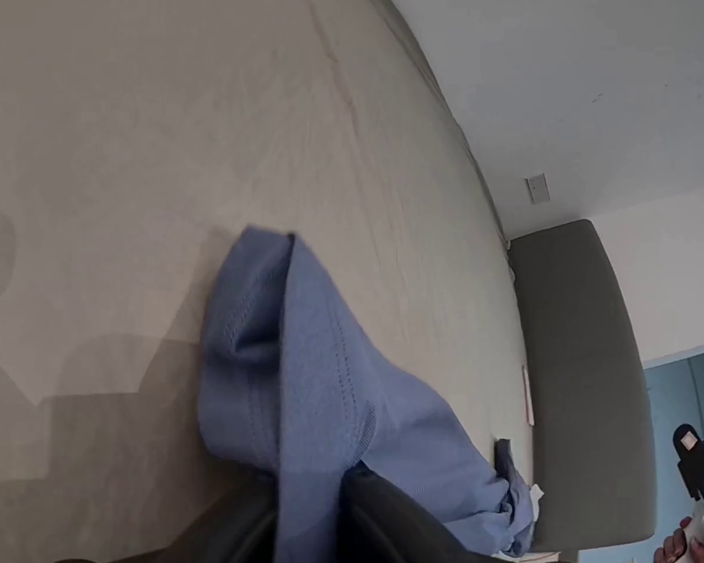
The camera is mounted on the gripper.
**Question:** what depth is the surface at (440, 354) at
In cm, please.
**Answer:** 31.5

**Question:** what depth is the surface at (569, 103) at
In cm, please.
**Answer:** 109.7

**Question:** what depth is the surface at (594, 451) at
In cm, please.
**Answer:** 92.0

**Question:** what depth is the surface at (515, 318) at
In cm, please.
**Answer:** 114.5

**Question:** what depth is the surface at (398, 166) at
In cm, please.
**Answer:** 35.2

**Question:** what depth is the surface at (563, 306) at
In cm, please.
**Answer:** 133.2

